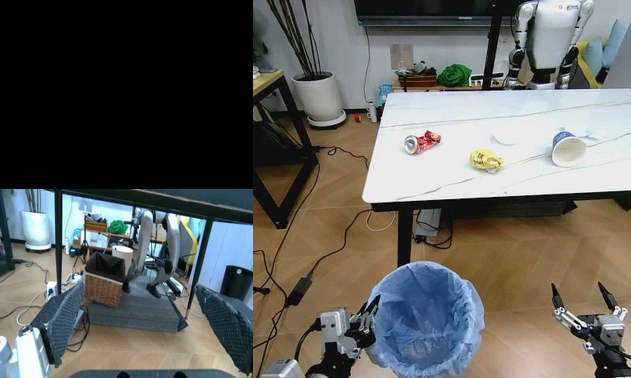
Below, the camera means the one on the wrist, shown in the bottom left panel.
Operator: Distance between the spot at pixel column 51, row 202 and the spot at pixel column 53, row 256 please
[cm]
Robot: Just about 78.9 centimeters.
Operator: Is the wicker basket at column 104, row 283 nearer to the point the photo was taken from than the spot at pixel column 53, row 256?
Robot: Yes
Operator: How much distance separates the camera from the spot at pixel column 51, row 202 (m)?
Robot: Roughly 2.303 meters.
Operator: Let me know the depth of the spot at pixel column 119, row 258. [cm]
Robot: It's 135.0 centimeters away.
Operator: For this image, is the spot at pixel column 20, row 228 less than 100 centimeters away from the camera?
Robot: No
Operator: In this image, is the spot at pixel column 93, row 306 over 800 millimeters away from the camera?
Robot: Yes
